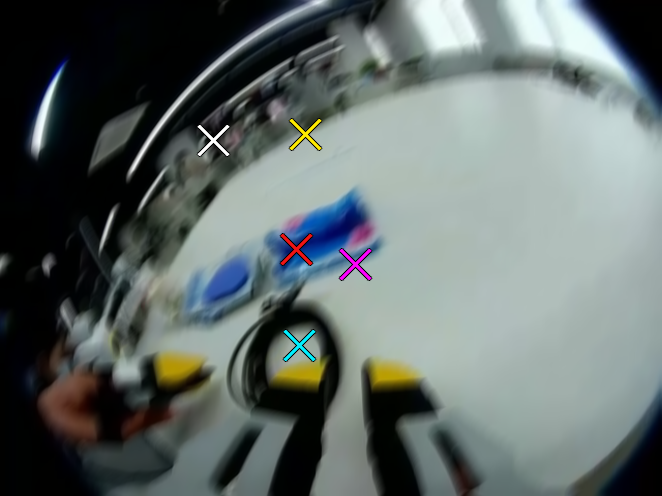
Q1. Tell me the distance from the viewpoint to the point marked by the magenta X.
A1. 21.8 centimetres

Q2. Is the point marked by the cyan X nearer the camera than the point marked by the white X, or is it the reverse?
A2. the point marked by the cyan X

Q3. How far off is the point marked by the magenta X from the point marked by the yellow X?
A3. 87.5 centimetres

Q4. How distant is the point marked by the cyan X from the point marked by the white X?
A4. 371.5 centimetres

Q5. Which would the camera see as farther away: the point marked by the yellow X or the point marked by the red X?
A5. the point marked by the yellow X

